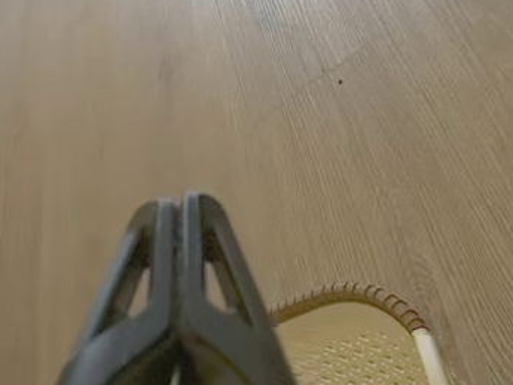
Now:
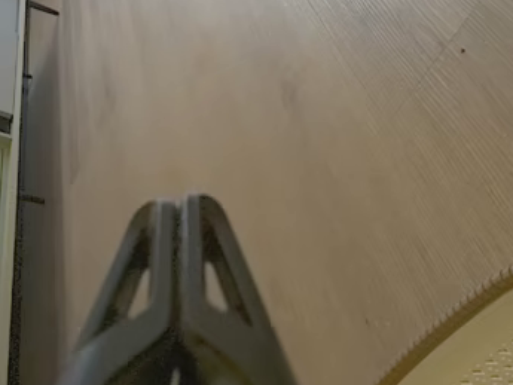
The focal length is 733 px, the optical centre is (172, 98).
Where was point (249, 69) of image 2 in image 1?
[130, 31]
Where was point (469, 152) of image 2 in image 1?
[315, 174]
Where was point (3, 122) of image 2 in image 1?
out of view
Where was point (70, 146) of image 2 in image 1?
out of view
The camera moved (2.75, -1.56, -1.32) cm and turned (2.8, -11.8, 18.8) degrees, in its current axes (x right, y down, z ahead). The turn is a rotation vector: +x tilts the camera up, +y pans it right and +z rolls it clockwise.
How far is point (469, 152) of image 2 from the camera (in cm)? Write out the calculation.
Same point in image 1: (315, 174)
Lens distortion: small
Without the rotation = (315, 174) rotated by (-2.8, 11.8, -18.8) degrees = (504, 137)
Shift in x = 504 - 469 = 35 px
Pixels from centre = 504 - 172 = 332 px
Depth = (focal length * move right - pixels from centre * move ahead) / shift = (733 * 2.75 - 332 * (-1.32)) / 35 = (2015.75 - (-438.24)) / 35 = 2453.99 / 35 = 70.1 cm
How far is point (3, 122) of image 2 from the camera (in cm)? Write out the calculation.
Same point in image 1: out of view, so can't triangulate
Estimated depth: about 208.8 cm
